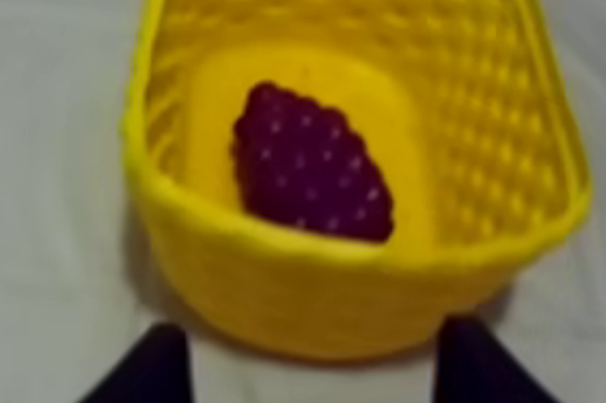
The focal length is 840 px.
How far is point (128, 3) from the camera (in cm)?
48.1
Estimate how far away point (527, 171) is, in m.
0.362
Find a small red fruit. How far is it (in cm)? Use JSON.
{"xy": [311, 182], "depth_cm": 37.0}
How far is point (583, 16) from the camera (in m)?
0.574
